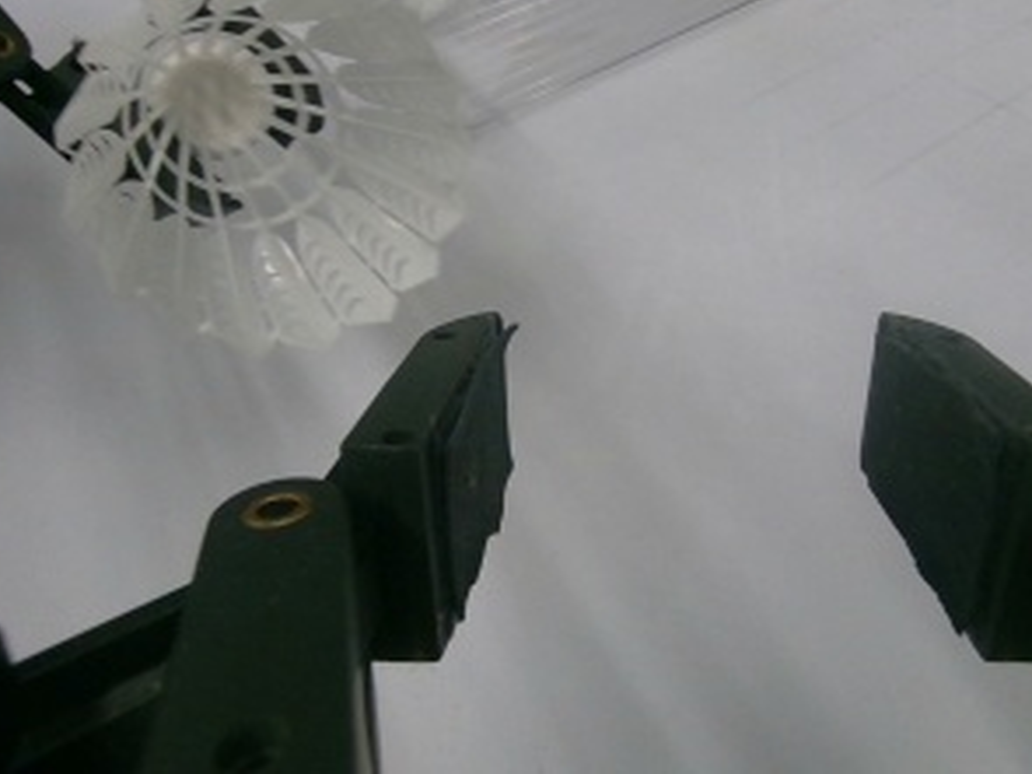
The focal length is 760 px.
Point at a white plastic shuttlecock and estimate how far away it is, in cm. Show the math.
Location: (260, 131)
Edges: (70, 179), (461, 123)
Span in the image = sqrt((461 - 70)^2 + (179 - 123)^2) = 395 px
Physical span ≈ 7.0 cm
Distance from the camera = focal length * physical span / span in the image = 760 * 7.0 / 395 = 13.5 cm
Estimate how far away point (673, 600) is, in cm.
17.3
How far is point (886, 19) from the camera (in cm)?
31.0
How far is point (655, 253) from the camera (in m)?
0.237
